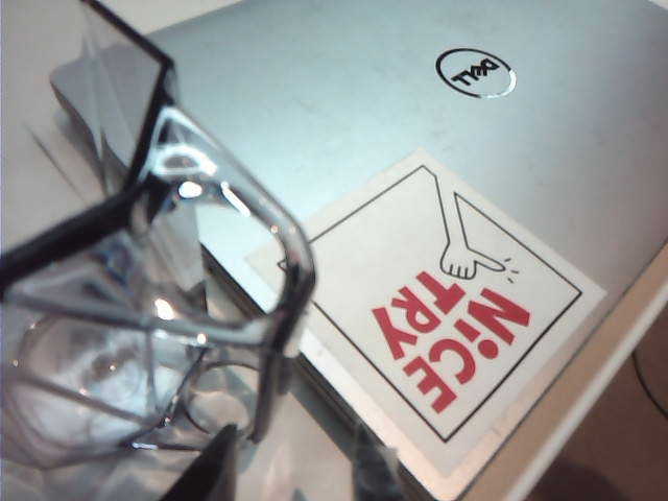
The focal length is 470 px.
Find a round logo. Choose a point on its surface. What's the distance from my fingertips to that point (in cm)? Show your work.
Where the fingertips would meet: pixel (296, 441), depth ≈ 9.5 cm
Round logo: pixel (476, 73), depth ≈ 23.7 cm
Forward = object depth - fingertip depth = 23.7 - 9.5 = 14.2 cm
Right of the fingertips ≈ 7.6 cm
Down from the fingertips ≈ -12.7 cm
Distance = √(forward² + right² + down²) = √(14.2² + 7.6² + (-12.7)²) = 20.5 cm
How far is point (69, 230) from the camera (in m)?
0.066
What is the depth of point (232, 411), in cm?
15.2
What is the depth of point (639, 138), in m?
0.220
